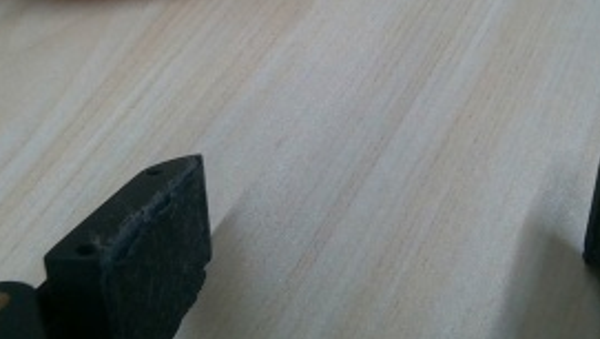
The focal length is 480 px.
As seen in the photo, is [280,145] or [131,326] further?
[280,145]

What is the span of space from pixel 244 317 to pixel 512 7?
0.11 m

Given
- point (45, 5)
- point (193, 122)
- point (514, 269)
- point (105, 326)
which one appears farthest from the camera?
point (45, 5)

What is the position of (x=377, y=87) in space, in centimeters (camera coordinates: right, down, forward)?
(2.0, -2.1, 12.1)

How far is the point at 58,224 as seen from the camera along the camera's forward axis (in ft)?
0.37

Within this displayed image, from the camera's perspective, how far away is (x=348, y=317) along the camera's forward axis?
97mm

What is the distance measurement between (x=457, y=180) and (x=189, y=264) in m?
0.06

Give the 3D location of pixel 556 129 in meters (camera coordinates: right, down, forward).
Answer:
(0.063, -0.010, 0.110)

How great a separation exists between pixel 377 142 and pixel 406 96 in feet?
0.05

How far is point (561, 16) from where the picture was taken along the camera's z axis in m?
0.13

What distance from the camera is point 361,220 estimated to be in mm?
106

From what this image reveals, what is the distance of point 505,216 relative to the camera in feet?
0.34

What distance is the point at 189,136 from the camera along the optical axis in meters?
0.12

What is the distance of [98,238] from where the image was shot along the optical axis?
65 mm

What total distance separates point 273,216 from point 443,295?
0.132 ft

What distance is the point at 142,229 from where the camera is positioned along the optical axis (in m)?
0.07

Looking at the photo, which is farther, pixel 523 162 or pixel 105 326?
pixel 523 162

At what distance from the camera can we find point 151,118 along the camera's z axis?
12.3 centimetres

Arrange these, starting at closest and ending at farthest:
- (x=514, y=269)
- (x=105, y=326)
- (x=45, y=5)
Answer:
(x=105, y=326)
(x=514, y=269)
(x=45, y=5)

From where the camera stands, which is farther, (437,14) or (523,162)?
(437,14)

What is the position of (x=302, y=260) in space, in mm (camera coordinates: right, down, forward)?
(1, 19, 103)

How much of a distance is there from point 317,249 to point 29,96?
3.31 inches

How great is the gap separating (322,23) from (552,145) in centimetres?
6.8
